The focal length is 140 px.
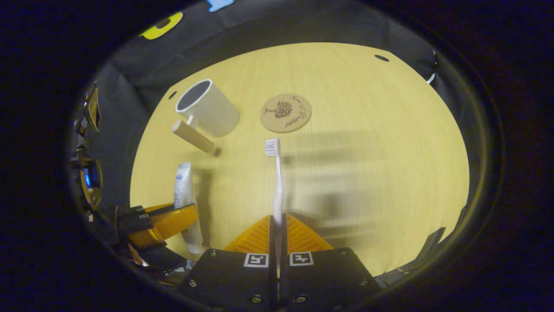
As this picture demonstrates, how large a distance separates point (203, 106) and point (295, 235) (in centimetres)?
19.8

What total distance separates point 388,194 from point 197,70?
862 millimetres

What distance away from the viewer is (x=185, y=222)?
12.3cm

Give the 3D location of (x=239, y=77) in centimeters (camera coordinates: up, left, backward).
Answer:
(25.5, 10.4, -31.1)

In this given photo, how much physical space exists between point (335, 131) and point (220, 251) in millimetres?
210

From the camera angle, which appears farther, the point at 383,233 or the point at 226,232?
the point at 226,232

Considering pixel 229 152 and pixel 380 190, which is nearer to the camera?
pixel 380 190

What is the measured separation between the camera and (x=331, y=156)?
0.595ft

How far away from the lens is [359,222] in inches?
5.52

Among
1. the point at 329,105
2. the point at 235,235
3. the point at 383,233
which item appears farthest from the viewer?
the point at 329,105

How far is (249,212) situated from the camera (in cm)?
18.0

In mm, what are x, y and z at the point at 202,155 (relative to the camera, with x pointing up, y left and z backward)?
(9, 141, -236)

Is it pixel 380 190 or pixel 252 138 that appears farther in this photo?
pixel 252 138

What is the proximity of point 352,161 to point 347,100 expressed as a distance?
0.130 m

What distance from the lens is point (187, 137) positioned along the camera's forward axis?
14.6 cm

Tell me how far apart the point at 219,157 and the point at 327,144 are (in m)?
0.175

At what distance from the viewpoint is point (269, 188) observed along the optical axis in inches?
7.29

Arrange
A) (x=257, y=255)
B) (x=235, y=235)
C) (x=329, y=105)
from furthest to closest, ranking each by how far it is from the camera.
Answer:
(x=329, y=105) > (x=235, y=235) > (x=257, y=255)

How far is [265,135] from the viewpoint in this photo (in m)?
0.216

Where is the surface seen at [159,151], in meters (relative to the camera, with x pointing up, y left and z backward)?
(0.027, 0.343, -0.299)

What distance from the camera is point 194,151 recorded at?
248mm

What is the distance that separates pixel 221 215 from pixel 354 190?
19.5cm

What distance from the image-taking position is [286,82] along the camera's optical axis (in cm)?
25.5
